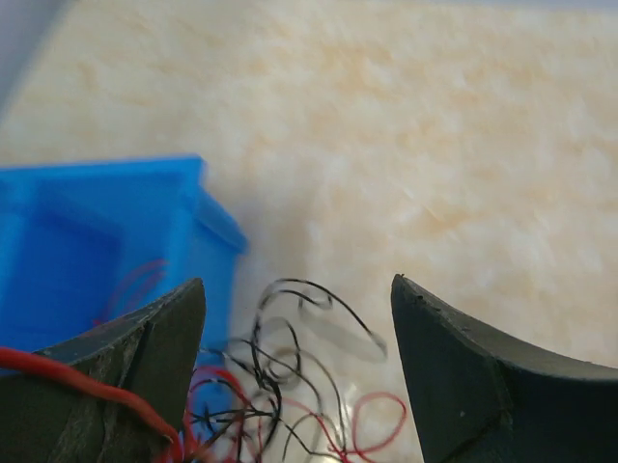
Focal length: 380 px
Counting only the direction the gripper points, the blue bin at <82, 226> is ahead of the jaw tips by 14 centimetres.
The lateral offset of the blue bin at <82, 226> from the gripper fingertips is 20 centimetres to the left.
